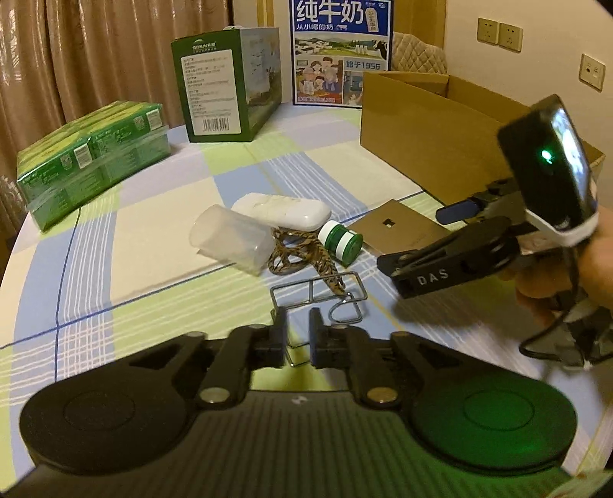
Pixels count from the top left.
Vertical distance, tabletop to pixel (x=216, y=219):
2.7 centimeters.
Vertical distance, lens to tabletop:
19.2 centimeters.
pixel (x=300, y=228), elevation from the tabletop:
2.7 centimeters.
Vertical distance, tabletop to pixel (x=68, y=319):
0.0 centimeters.
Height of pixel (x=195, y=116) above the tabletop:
5.4 centimeters.
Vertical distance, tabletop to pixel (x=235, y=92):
9.3 centimeters.
